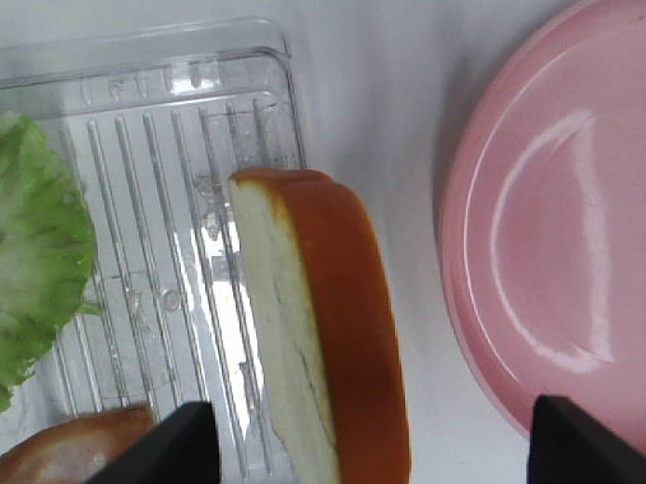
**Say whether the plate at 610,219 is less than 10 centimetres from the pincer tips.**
no

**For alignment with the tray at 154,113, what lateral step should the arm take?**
left 9 centimetres

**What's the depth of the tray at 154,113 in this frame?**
26 centimetres

